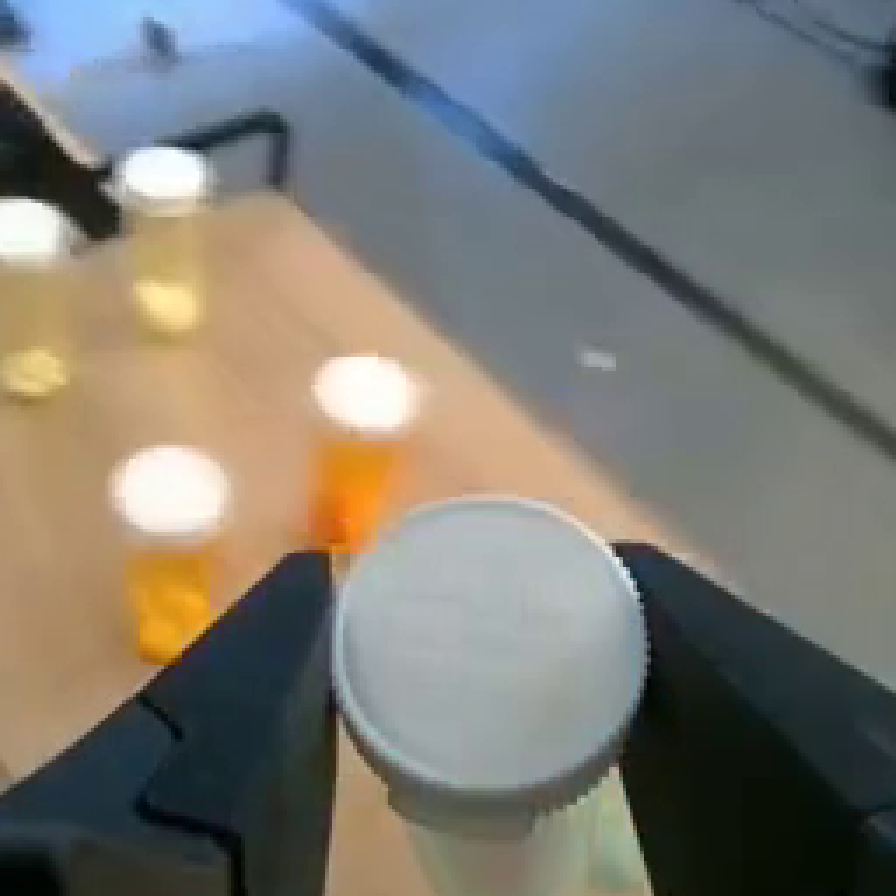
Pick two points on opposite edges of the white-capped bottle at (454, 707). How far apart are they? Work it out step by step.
Real span ≈ 2.3 cm
Edges: (341, 707), (635, 707)
Span in pixels = 635 - 341 = 294 px
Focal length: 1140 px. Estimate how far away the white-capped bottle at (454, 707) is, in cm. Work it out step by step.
Depth = focal length × real span / span in pixels = 1140 × 2.3 / 294 = 8.9 cm
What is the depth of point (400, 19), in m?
2.564
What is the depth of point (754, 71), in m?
2.624
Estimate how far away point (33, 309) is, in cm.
33.1
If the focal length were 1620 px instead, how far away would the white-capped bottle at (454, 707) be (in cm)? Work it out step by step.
Depth = focal length × real span / span in pixels = 1620 × 2.3 / 294 = 12.7 cm
